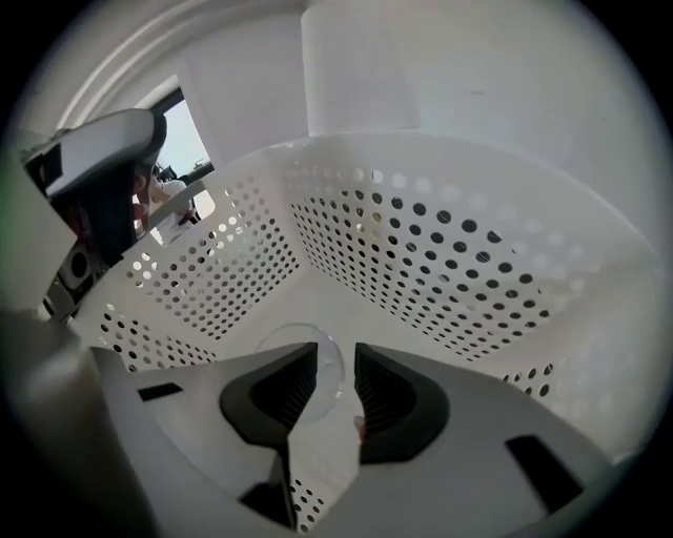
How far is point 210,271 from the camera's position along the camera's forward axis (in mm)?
178

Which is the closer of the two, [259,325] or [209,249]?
[209,249]

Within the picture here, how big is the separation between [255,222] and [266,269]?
7.7 centimetres

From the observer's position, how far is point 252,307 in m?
0.245

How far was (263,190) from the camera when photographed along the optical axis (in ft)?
0.610

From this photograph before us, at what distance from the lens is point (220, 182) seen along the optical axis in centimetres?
14.7

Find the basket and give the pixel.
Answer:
(451, 263)

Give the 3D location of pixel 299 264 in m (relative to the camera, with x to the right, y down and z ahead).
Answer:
(-0.066, -0.006, 0.278)

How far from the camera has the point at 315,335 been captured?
0.231 metres

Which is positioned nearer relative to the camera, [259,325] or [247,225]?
[247,225]

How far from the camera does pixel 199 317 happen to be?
181 millimetres

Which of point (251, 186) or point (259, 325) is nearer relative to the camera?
point (251, 186)

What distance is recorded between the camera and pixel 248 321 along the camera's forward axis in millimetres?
245

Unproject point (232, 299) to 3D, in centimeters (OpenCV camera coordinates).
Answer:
(-15.7, 4.9, 21.4)

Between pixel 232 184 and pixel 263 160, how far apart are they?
0.159 feet

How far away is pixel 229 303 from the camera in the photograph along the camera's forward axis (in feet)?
0.697

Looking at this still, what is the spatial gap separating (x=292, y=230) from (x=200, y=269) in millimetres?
143

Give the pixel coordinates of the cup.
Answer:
(327, 364)

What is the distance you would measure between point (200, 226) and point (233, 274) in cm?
8.1
